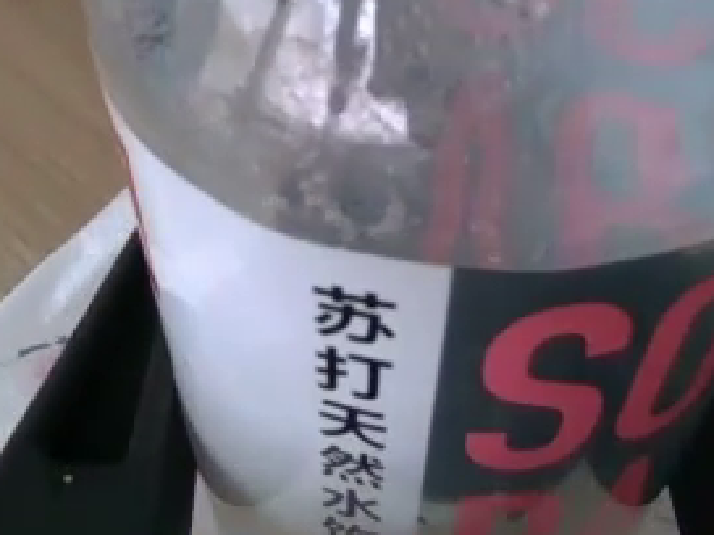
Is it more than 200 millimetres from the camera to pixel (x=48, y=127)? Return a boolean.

True

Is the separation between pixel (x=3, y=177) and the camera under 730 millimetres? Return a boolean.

True

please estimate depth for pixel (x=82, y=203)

316 millimetres.

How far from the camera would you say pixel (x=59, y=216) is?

310 millimetres.

